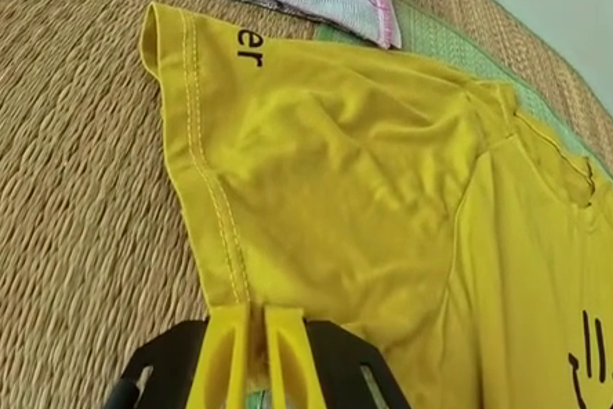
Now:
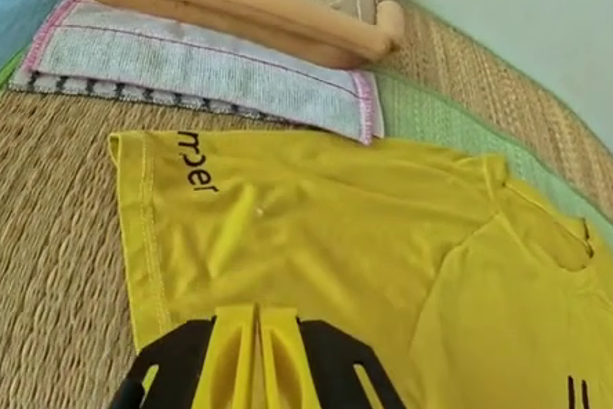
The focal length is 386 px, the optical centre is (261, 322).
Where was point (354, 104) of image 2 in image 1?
[372, 10]
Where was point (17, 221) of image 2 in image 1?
[15, 69]
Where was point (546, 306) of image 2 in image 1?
[560, 236]
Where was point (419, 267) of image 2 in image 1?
[436, 175]
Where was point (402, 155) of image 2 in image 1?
[419, 66]
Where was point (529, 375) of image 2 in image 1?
[547, 297]
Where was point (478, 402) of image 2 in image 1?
[501, 312]
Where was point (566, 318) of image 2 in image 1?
[579, 254]
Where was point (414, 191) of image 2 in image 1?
[432, 98]
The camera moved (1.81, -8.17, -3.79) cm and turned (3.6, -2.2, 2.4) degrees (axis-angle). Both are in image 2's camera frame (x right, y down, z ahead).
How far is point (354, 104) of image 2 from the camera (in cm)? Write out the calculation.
In image 1: (372, 10)
Lens distortion: too large to triangulate
Depth by eye ~ 39.4 cm
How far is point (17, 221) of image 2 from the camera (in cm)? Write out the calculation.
In image 1: (15, 69)
Lens distortion: too large to triangulate
Depth by eye ~ 26.8 cm
